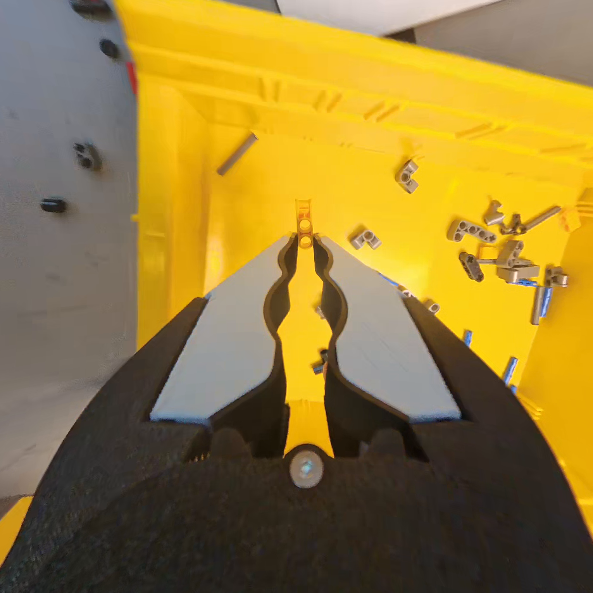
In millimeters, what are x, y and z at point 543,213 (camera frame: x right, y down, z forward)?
(175, -60, 207)

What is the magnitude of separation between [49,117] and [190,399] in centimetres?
19.3

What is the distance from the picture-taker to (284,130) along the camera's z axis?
168 mm

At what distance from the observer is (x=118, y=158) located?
0.589 ft

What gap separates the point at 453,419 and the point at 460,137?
0.13 m

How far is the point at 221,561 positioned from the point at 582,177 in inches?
9.91

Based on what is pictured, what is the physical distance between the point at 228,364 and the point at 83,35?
198mm

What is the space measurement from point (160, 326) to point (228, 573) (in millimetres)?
136

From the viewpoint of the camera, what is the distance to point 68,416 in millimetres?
236

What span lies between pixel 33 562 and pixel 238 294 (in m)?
0.06

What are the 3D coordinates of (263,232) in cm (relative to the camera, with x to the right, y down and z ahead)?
(-2.0, -4.2, 19.8)

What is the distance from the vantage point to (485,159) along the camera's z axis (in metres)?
0.17

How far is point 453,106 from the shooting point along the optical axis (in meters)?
0.11

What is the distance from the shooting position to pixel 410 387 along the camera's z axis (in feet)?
0.23

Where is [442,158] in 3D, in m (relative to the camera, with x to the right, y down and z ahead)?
(0.089, -0.085, 0.178)

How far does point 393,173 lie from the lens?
19.1cm

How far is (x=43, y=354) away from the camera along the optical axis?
0.22 m

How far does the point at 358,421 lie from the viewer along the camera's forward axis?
0.243 feet
